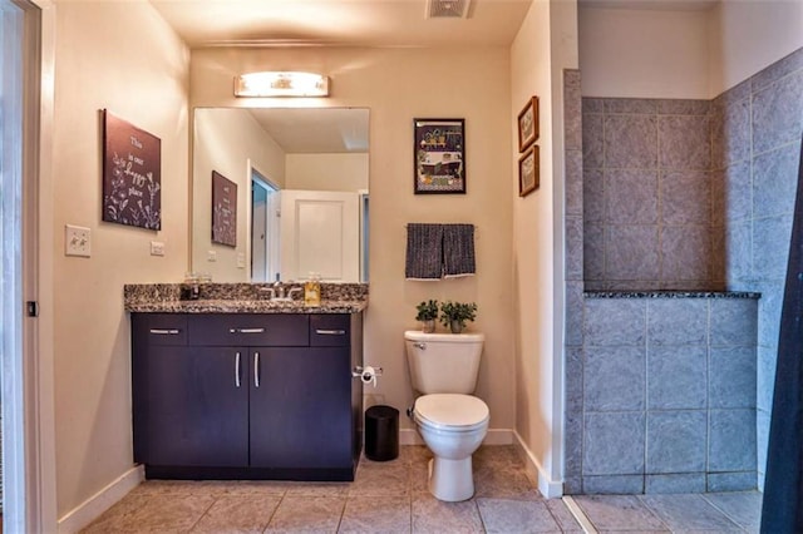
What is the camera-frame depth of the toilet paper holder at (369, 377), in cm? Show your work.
Opposite edges: (354, 367), (381, 376)
Actual span across the view ≈ 14.7 cm
Span in pixels = √((381 - 354)² + (376 - 367)²) = 28 px
Focal length ≈ 410 px
Depth = focal length × actual span / span in pixels = 410 × 14.7 / 28 = 215.2 cm
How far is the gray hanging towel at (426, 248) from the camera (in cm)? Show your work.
Opposite edges: (423, 223), (423, 280)
Actual span across the view ≈ 33.8 cm
Span in pixels = 280 - 223 = 57 px
Depth = focal length × actual span / span in pixels = 410 × 33.8 / 57 = 243.1 cm
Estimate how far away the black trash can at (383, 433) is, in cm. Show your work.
Opposite edges: (382, 404), (381, 461)
Actual span across the view ≈ 31.0 cm
Span in pixels = √((382 - 381)² + (461 - 404)²) = 57 px
Depth = focal length × actual span / span in pixels = 410 × 31.0 / 57 = 223.0 cm
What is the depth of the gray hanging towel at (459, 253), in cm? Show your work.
Opposite edges: (458, 224), (459, 276)
Actual span across the view ≈ 31.1 cm
Span in pixels = √((459 - 458)² + (276 - 224)²) = 52 px
Depth = focal length × actual span / span in pixels = 410 × 31.1 / 52 = 245.2 cm
